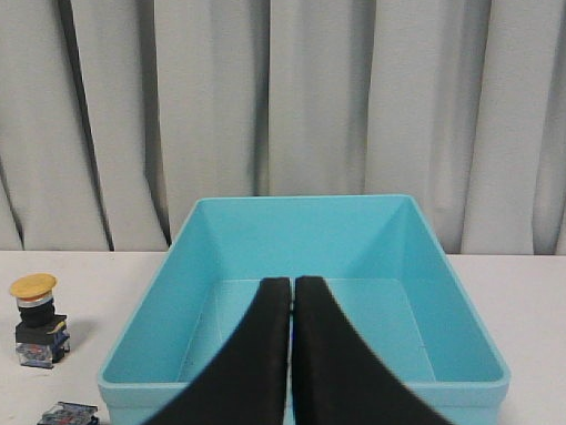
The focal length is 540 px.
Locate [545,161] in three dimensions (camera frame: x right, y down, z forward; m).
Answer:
(0.305, -0.060, 0.627)

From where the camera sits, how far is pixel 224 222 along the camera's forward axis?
59.9 centimetres

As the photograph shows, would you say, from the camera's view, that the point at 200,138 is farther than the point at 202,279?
Yes

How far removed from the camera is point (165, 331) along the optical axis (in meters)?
0.45

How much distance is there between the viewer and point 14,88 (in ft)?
2.09

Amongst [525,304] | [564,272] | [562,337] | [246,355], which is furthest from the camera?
[564,272]

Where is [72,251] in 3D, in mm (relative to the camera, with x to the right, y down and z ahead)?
(-278, 51, 733)

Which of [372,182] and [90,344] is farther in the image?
[372,182]

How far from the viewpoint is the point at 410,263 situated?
566 millimetres

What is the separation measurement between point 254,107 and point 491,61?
0.26 meters

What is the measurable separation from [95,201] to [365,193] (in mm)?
348

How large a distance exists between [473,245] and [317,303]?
614 mm

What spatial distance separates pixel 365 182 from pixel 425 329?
0.683 feet

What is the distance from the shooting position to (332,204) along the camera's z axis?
58.7cm

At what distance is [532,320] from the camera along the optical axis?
1.775ft

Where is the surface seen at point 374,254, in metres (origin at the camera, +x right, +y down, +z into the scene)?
(0.102, 0.047, 0.605)

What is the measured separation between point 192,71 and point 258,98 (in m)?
0.08

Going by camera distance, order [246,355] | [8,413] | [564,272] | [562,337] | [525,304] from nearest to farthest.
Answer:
[246,355], [8,413], [562,337], [525,304], [564,272]

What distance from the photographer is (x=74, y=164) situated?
68.4 centimetres

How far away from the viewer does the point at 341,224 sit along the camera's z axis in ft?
1.95

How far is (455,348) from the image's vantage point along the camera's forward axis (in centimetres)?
40.3

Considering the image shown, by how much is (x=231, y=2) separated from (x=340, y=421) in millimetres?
566
